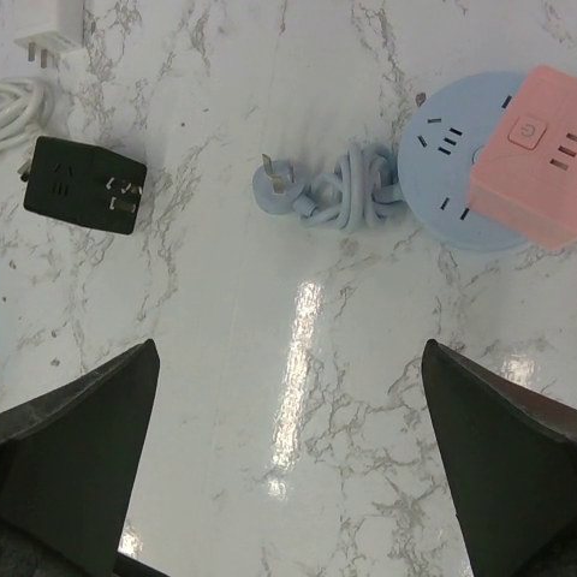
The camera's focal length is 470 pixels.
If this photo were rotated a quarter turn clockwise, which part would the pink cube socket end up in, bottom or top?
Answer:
bottom
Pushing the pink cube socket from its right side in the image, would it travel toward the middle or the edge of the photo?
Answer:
the middle
